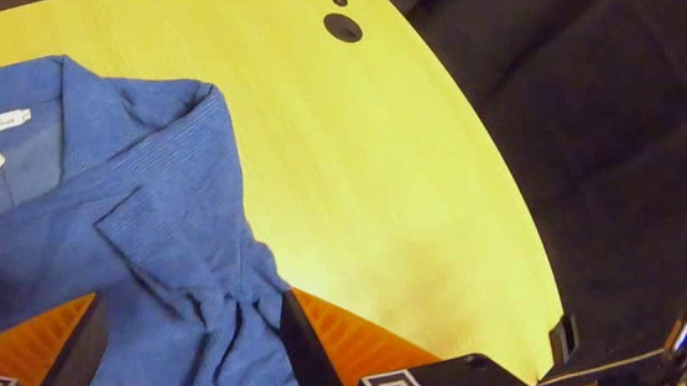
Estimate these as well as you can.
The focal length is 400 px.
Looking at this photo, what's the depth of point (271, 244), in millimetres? The camera is 355mm from point (271, 244).
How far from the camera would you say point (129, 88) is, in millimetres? About 320mm.
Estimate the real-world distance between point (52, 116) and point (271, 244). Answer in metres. It comes to 0.244m.
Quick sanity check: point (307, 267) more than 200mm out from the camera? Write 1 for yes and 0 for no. 1
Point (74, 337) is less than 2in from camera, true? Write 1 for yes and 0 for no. 0
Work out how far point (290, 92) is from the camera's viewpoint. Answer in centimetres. Point (290, 92) sits about 43.7cm away.
